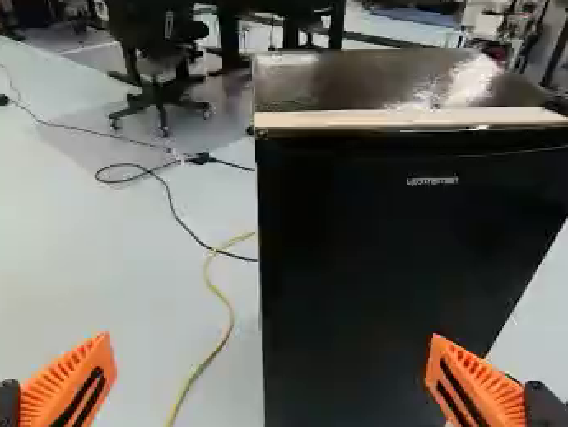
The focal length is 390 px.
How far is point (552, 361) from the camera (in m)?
1.175
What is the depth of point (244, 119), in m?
2.630
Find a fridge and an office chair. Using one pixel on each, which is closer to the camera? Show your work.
Fridge: pixel (412, 279), depth ≈ 64.2 cm
Office chair: pixel (148, 7), depth ≈ 187.4 cm
Comparison: 64.2 < 187.4
Closer: fridge
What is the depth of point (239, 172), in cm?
207.2
